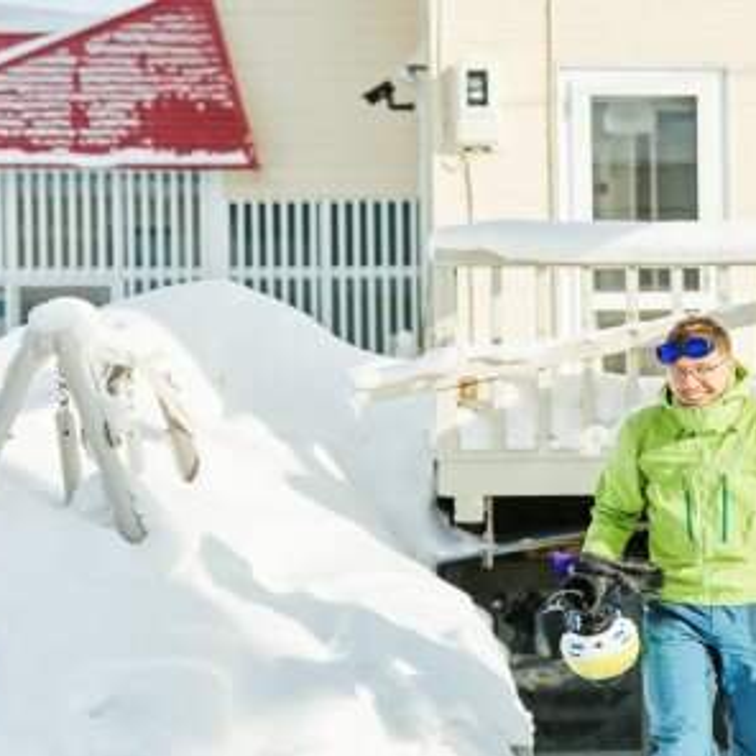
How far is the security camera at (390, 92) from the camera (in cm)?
1495.3
